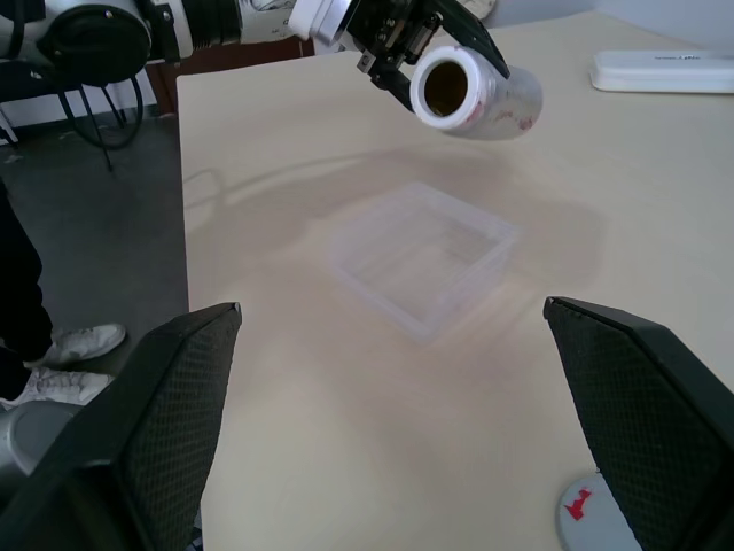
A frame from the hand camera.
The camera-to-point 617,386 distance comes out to 7.5 cm.
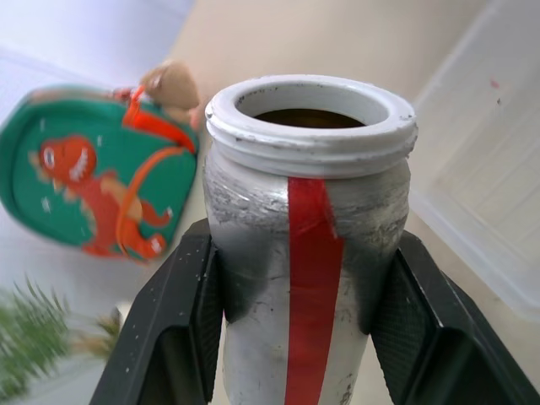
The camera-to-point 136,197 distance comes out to 50.6 cm.
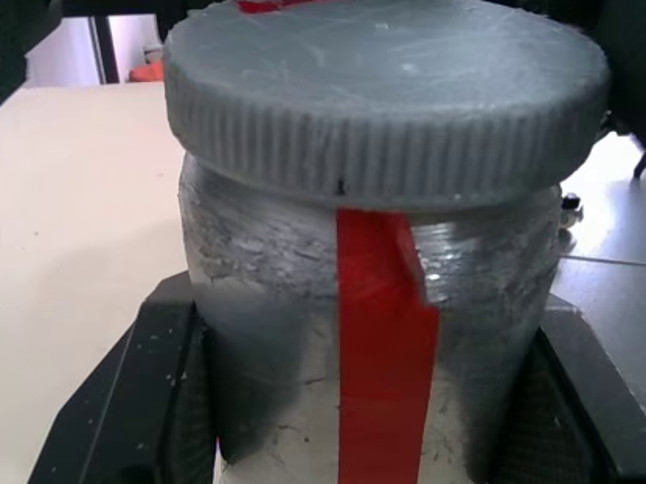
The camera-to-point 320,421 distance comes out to 6.8 cm.
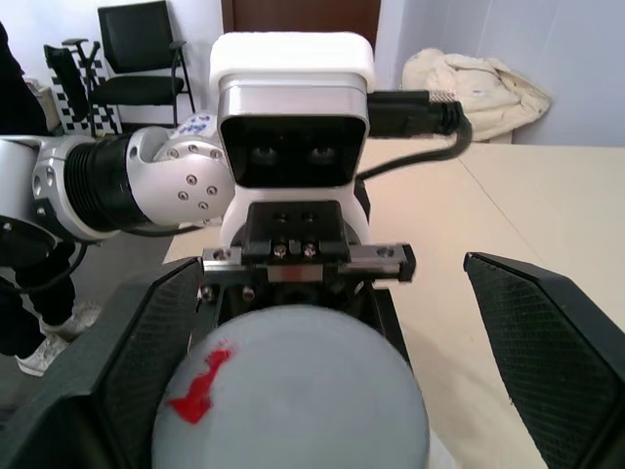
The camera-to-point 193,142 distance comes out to 20.3 cm.
